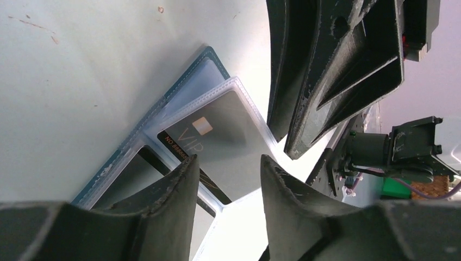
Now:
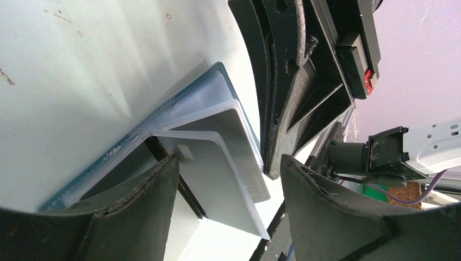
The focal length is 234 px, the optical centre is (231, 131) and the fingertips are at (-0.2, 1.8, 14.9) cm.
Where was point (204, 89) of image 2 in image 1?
[194, 82]
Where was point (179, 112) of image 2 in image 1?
[171, 111]
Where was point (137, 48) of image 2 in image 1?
[124, 50]
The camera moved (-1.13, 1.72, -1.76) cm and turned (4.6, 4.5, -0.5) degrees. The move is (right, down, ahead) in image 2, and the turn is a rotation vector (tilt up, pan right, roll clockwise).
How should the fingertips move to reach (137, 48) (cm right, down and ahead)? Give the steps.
Match in image 1: (124, 50)
Lens distortion: small
With the camera's turn undone = (124, 50) rotated by (-4.6, -4.5, 0.5) degrees = (105, 67)
Parallax in x = 105 − 137 = -32 px
Pixels from centre = 105 − 231 = -126 px
Depth = (focal length × move right − pixels from centre × move ahead) / parallax = (234 × (-1.13) − (-126) × (-1.76)) / (-32) = (-264.42 − 221.76) / (-32) = -486.18 / (-32) = 15.2 cm
Right of the camera = (x − centre x) × depth / focal length = (137 − 231) × 15.2 / 234 = -6.1 cm
Down from the camera = (y − centre y) × depth / focal length = (48 − 131) × 15.2 / 234 = -5.4 cm
Offset = (right, down, depth) − fingertips = (-6.1, -5.4, 15.2) − (-0.2, 1.8, 14.9) = (-5.9, -7.2, 0.3) cm
Is that point where the fingertips would close? no
